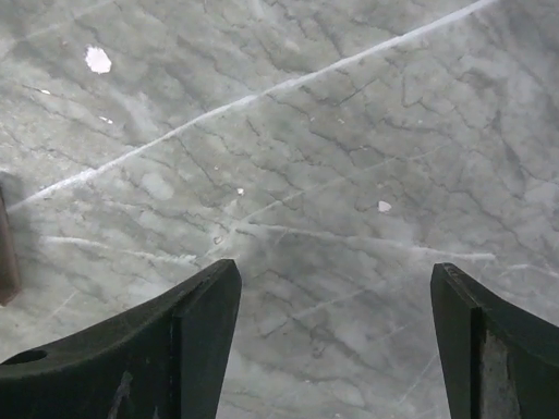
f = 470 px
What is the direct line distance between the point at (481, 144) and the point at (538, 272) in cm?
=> 5.7 cm.
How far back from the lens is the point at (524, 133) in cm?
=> 15.1 cm.
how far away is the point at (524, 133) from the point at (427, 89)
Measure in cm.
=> 3.8 cm.
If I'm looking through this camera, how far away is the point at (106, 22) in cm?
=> 14.3 cm.
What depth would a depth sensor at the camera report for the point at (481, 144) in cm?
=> 15.2 cm.
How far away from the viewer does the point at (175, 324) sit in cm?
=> 10.2 cm.
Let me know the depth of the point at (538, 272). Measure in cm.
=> 16.6 cm.
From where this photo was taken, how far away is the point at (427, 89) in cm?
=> 14.8 cm.
